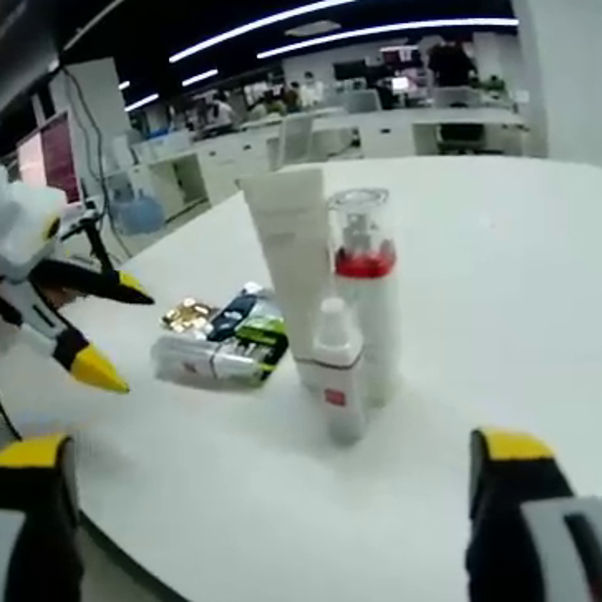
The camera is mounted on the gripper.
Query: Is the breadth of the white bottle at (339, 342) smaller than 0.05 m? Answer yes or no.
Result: Yes.
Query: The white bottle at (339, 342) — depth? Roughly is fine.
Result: Close to 0.20 m.
